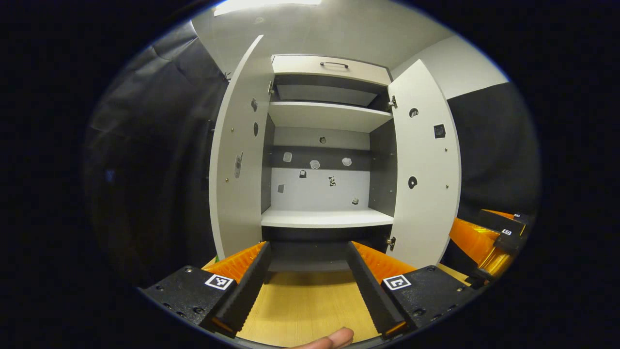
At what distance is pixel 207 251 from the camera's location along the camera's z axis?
0.688 metres

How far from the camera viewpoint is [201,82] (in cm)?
52.8

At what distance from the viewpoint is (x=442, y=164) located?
281 mm

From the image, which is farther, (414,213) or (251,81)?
(414,213)

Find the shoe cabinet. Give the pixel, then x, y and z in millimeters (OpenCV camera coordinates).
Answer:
(325, 218), at (57, 173, 547)

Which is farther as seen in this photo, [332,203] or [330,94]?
[332,203]

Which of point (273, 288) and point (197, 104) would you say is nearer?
point (273, 288)

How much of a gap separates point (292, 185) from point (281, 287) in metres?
0.558

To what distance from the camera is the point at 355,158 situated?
812 mm

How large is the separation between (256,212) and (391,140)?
579 millimetres

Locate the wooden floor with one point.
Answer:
[305, 305]

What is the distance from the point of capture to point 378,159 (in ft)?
2.258

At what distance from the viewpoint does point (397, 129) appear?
0.496 m

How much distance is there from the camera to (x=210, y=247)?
0.732 metres

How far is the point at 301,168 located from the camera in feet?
2.618

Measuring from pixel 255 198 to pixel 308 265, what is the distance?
35.0cm

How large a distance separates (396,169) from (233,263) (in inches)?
22.73

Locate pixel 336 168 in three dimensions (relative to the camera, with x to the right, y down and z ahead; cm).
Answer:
(14.2, -4.7, 81.0)

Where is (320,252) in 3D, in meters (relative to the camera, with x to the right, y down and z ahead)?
(0.049, 0.390, 0.624)
